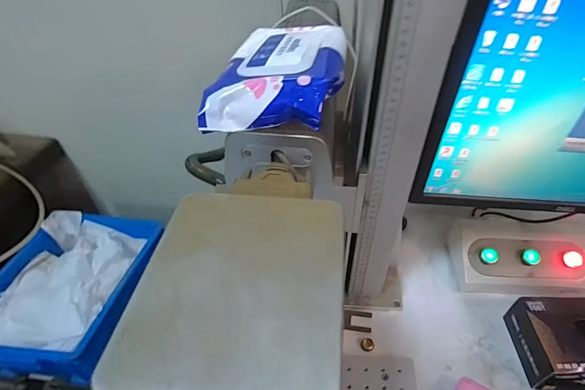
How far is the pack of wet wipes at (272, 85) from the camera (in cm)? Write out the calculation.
Endpoints: (208, 87), (342, 86)
Real size: about 11.6 cm
Apparent size = sqrt((342 - 208)^2 + (87 - 86)^2) = 134 px
Focal length: about 340 px
Distance = focal length * real size / apparent size = 340 * 11.6 / 134 = 29.4 cm
